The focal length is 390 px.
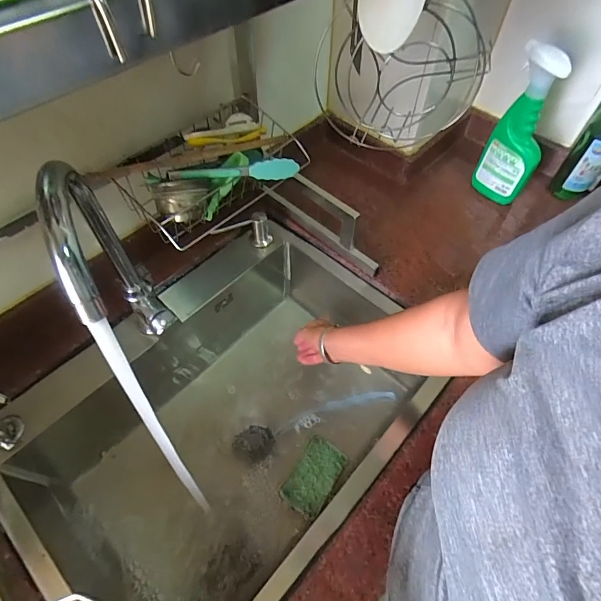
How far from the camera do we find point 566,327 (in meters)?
0.197

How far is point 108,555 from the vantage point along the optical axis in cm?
57.2

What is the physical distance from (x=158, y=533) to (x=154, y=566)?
1.64 inches

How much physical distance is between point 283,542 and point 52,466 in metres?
0.401

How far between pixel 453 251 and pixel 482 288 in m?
0.486

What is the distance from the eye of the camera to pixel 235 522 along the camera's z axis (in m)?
0.577

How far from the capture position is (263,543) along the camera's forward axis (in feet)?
1.863

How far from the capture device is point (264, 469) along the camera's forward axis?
63.2 cm

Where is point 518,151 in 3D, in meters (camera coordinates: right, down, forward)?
(0.389, -0.265, 0.701)

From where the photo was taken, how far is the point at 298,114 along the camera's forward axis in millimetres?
794

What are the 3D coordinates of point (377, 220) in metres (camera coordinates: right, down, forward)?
(0.150, -0.157, 0.768)

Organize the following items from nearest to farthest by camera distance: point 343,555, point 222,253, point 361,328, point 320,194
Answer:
1. point 343,555
2. point 361,328
3. point 320,194
4. point 222,253

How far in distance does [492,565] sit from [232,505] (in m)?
0.477

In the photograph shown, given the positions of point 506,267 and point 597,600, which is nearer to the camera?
point 597,600

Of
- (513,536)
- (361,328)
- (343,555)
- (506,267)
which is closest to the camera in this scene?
(513,536)

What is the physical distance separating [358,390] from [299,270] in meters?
0.283

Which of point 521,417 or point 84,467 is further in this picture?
point 84,467

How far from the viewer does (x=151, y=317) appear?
0.572 m

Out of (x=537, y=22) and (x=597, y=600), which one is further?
(x=537, y=22)

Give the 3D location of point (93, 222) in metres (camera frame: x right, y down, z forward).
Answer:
(-0.237, -0.089, 0.450)

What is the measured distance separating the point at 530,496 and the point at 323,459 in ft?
1.555

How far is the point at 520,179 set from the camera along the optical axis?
2.381 ft

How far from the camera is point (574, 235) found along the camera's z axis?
0.205 meters
